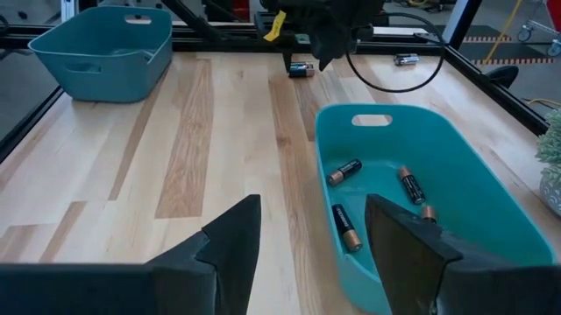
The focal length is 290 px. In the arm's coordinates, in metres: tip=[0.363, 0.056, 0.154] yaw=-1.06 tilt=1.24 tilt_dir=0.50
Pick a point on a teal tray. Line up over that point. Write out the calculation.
Teal tray: at (419, 143)
Spot straight below the gripper: below the image
Offset right in the image ≈ 0.151 m
Offset up in the image ≈ 0.193 m
Image right, in the arm's axes = (cos(yaw), sin(yaw)) = (cos(-1.06), sin(-1.06)) = (0.489, -0.872)
Image up, in the arm's axes = (-sin(yaw), cos(yaw)) = (0.872, 0.489)
Move = offset right · image right + offset up · image up = 0.151 · (0.489, -0.872) + 0.193 · (0.872, 0.489) = (0.242, -0.037) m
New position = tip + move = (0.363, 0.056) + (0.242, -0.037) = (0.605, 0.019) m
Distance to move = √(0.242² + (-0.037)²) = 0.245 m
Lined up already (within 0.02 m)? 0.245 ≥ 0.02, so no
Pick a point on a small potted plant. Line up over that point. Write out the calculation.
Small potted plant: at (548, 154)
Spot straight below the gripper: below the image
Offset right in the image ≈ 0.267 m
Offset up in the image ≈ 0.155 m
Image right, in the arm's axes = (cos(yaw), sin(yaw)) = (cos(-1.06), sin(-1.06)) = (0.489, -0.872)
Image up, in the arm's axes = (-sin(yaw), cos(yaw)) = (0.872, 0.489)
Move = offset right · image right + offset up · image up = 0.267 · (0.489, -0.872) + 0.155 · (0.872, 0.489) = (0.266, -0.157) m
New position = tip + move = (0.363, 0.056) + (0.266, -0.157) = (0.629, -0.101) m
Distance to move = √(0.266² + (-0.157)²) = 0.309 m
Lined up already (within 0.02 m)? 0.309 ≥ 0.02, so no
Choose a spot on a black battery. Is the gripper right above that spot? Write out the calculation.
Black battery: at (302, 70)
Spot straight below the gripper: below the image
Offset right in the image ≈ 0.028 m
Offset up in the image ≈ 0.426 m
Image right, in the arm's axes = (cos(yaw), sin(yaw)) = (cos(-1.06), sin(-1.06)) = (0.489, -0.872)
Image up, in the arm's axes = (-sin(yaw), cos(yaw)) = (0.872, 0.489)
Move = offset right · image right + offset up · image up = 0.028 · (0.489, -0.872) + 0.426 · (0.872, 0.489) = (0.385, 0.184) m
New position = tip + move = (0.363, 0.056) + (0.385, 0.184) = (0.748, 0.240) m
Distance to move = √(0.385² + 0.184²) = 0.427 m
Lined up (within 0.02 m)? 0.427 ≥ 0.02, so no
